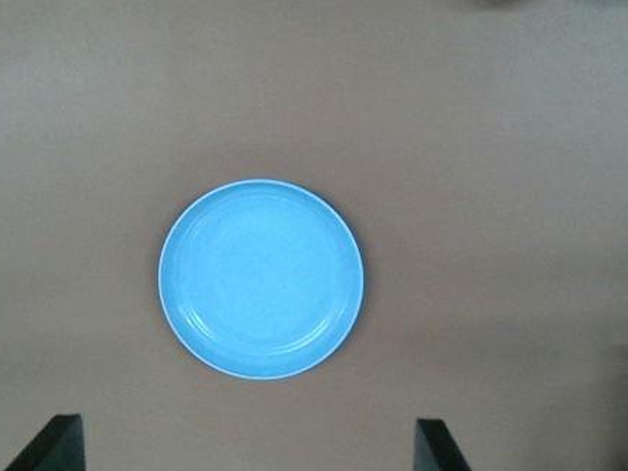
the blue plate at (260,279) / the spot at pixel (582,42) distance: 384 millimetres
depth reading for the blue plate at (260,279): 566 millimetres
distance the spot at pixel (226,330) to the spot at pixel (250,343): 29 millimetres
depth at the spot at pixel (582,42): 538 millimetres
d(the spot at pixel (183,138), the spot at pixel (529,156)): 339 millimetres
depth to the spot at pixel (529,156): 555 millimetres
